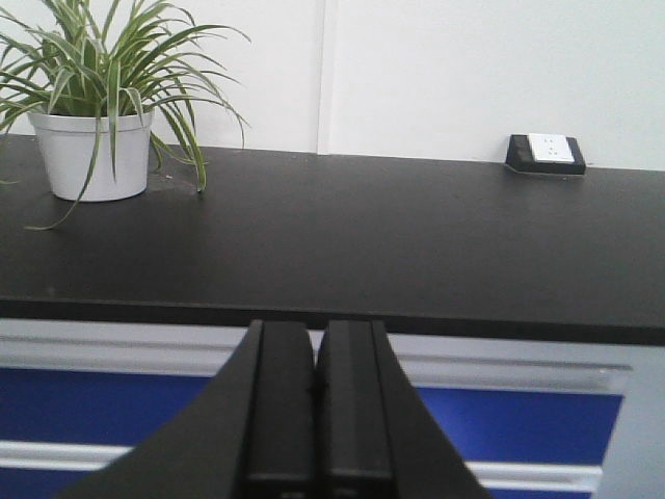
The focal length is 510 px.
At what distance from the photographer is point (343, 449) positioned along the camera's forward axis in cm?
7.6

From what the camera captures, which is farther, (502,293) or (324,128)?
(324,128)

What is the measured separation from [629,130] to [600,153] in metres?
0.078

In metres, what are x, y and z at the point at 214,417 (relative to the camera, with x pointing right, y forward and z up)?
(-0.017, 0.081, -0.030)

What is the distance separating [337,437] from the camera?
0.258 feet

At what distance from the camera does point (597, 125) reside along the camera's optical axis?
3.891ft

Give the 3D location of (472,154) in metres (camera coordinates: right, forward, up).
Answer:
(0.350, 1.201, 0.167)

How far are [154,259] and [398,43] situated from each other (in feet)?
2.495

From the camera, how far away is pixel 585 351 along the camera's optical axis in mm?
547

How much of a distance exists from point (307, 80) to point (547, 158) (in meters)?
0.548

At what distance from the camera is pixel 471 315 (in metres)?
0.516

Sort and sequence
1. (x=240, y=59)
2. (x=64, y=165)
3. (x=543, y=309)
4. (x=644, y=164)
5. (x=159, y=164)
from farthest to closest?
(x=644, y=164) > (x=240, y=59) > (x=159, y=164) > (x=64, y=165) > (x=543, y=309)

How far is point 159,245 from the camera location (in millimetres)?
633

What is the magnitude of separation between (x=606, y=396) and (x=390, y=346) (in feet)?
1.882

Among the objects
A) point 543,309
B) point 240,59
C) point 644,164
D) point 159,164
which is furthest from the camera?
point 644,164

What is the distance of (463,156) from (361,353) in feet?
3.811

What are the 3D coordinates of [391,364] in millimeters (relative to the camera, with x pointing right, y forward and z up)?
(14, 101, -27)

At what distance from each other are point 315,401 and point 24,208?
30.19 inches

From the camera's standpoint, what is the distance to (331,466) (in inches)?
2.88

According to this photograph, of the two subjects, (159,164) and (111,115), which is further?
(159,164)

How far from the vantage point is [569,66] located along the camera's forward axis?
1.136 m

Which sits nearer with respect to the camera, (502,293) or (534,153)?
(502,293)

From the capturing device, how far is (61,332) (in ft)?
1.699
